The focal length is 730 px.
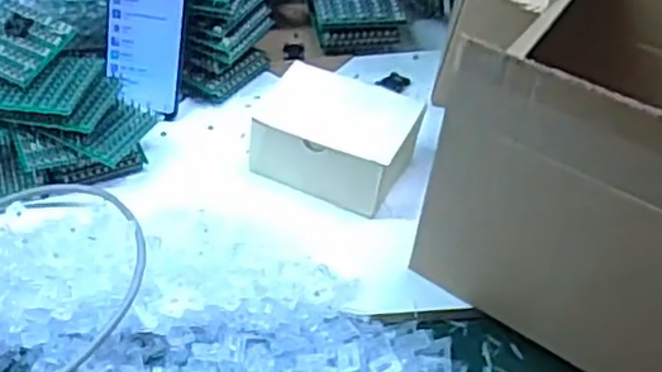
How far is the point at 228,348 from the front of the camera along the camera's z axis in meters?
0.528

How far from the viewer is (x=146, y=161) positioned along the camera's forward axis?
2.161 ft

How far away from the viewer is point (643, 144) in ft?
1.430

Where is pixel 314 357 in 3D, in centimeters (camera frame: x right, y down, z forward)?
(-1.4, 12.4, 53.6)

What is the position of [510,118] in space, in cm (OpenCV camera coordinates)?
(9.7, -3.7, 46.9)

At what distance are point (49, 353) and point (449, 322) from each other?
309 millimetres

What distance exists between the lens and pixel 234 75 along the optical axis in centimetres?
72.9

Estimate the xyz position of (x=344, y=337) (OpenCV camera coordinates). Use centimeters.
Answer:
(0.7, 11.1, 54.7)

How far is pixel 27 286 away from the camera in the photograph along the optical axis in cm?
50.9

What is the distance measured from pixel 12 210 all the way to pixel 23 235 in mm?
51

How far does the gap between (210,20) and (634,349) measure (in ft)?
1.400

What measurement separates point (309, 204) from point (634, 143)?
0.905 ft

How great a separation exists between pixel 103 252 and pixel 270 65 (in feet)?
1.017

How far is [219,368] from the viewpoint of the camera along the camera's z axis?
20.74 inches

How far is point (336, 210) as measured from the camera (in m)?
0.649

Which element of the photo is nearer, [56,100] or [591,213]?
[591,213]

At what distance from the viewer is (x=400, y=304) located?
0.592 metres

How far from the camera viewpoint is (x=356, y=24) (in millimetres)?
772

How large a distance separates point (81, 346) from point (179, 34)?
0.305 metres
